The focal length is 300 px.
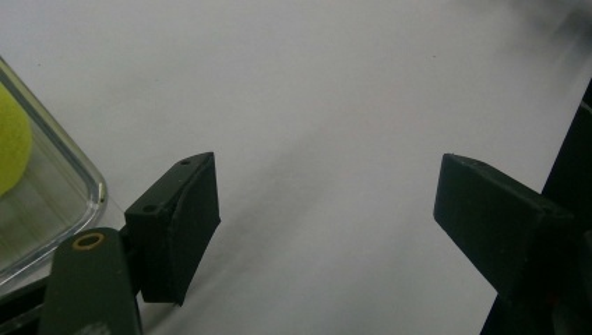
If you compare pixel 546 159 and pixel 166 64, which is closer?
pixel 166 64

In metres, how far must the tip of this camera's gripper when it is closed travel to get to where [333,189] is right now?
0.054

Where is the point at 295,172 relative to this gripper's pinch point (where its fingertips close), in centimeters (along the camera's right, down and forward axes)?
(-1.0, 0.1, 5.0)

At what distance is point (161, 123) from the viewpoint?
0.154 m

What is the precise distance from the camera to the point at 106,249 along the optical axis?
2.45 inches

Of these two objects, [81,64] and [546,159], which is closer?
[81,64]

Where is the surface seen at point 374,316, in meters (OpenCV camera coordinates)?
(0.038, 0.071, 0.144)

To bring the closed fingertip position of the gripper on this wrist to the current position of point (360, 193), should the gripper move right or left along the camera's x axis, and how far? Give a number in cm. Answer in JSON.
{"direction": "right", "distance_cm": 2.6}

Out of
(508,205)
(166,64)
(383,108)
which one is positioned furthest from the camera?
(383,108)

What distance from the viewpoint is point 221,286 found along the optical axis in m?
0.132

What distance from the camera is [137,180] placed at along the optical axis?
14.0cm

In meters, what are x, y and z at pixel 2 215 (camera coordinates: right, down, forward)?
(-0.117, 0.019, 0.120)

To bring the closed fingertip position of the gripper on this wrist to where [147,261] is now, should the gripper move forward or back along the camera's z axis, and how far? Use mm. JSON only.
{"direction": "back", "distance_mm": 43}

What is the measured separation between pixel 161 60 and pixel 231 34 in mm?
46

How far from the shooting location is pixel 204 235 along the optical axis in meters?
0.088

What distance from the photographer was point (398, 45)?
0.728 ft

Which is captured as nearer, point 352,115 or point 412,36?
point 352,115

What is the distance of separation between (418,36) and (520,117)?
9.8cm

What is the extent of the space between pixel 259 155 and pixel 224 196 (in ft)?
0.093

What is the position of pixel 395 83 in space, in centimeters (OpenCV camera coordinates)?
(6.8, -5.8, 20.6)

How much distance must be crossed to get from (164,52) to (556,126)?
0.285 meters

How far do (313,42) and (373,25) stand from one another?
0.055m

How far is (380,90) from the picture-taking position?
0.657 ft

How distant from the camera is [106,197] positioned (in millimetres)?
134

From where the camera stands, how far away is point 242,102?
6.70 inches

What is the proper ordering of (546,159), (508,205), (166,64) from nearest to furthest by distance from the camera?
(508,205) → (166,64) → (546,159)

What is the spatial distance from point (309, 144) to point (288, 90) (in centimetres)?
3.7
